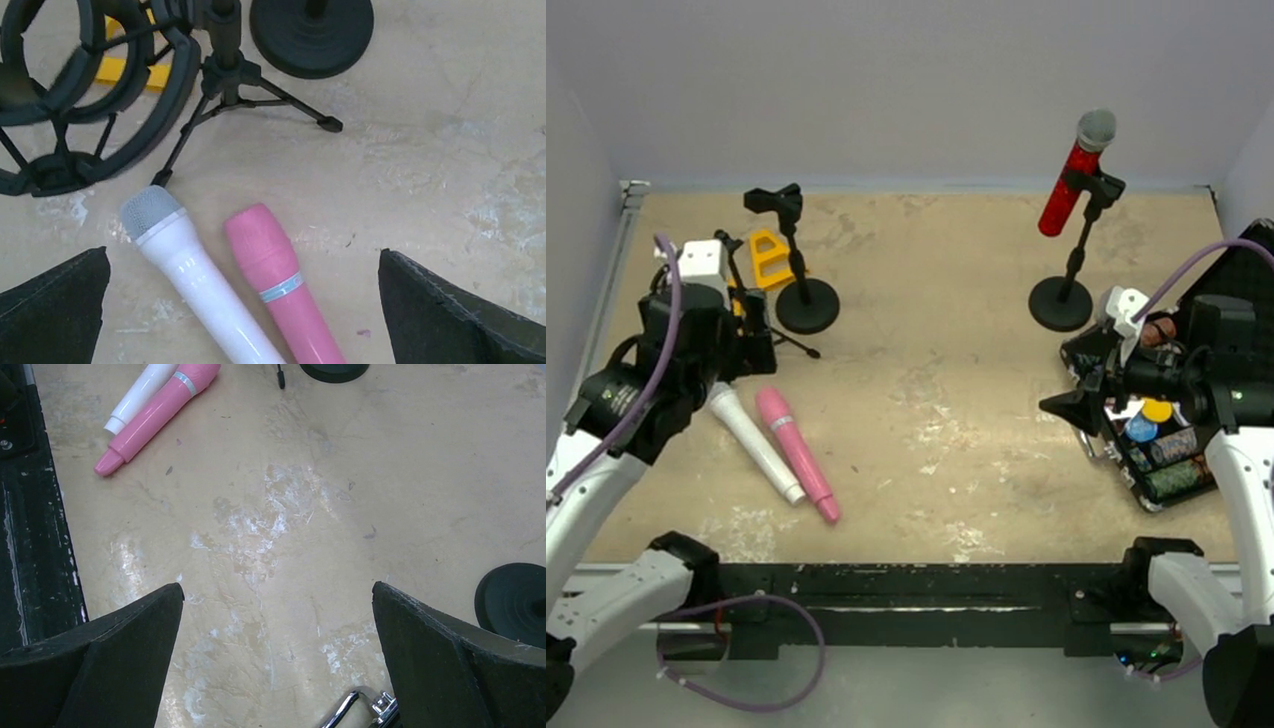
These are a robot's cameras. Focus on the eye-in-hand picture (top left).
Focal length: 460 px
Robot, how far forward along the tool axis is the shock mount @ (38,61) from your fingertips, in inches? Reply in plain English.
The approach-axis offset between the TCP and the shock mount @ (38,61) is 10.3 in.
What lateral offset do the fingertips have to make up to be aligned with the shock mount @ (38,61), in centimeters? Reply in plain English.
The off-center distance of the shock mount @ (38,61) from the gripper centerline is 19.1 cm to the left.
